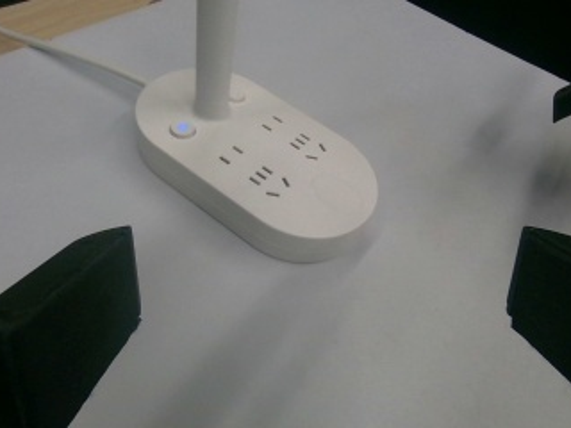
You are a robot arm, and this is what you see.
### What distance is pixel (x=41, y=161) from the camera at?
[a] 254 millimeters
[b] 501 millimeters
[a]

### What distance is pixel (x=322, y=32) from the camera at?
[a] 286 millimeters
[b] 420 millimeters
[b]

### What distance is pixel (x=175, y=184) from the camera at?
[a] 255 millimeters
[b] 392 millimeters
[a]

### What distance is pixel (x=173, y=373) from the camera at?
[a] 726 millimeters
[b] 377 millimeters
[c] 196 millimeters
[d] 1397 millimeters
[c]

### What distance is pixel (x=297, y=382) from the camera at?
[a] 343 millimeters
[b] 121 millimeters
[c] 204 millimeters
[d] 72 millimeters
[c]

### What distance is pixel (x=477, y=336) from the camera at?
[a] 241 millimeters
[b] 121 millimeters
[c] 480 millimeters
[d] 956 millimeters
[a]

